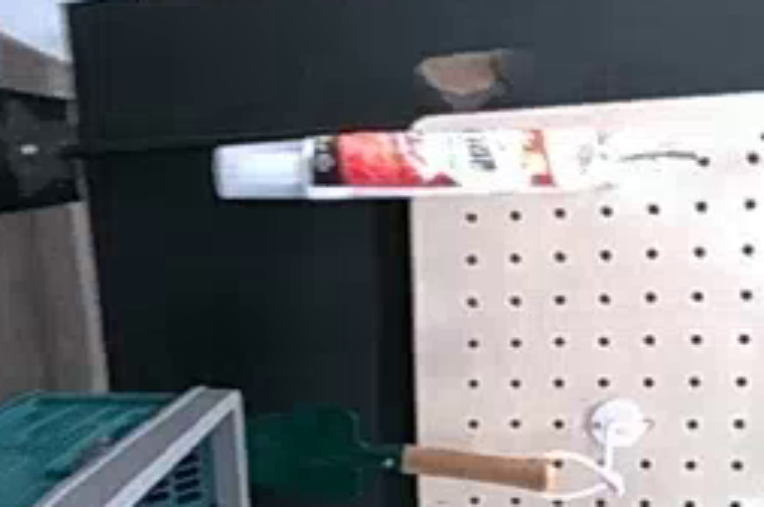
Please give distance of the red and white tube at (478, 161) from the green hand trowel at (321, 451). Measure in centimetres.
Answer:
20.8cm
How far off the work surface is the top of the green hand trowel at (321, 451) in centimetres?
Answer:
33.8cm
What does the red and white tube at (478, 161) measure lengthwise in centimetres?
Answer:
21.7cm
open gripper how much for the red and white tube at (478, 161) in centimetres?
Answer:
3.4cm
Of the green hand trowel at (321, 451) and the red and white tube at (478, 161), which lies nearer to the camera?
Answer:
the red and white tube
